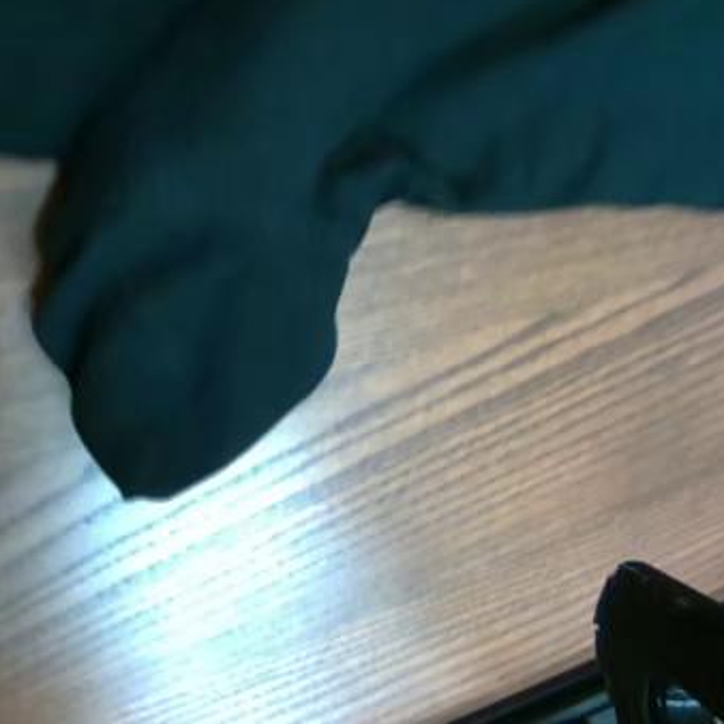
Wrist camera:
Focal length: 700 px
Side of the hanging sleeve near <198, 339> with respect to the end effector: left or right? Answer: Easy: left.
Tell me the distance between the camera and the hanging sleeve near <198, 339>. In millimeters, please. No need to be exact. Answer: Roughly 241 millimetres from the viewpoint.
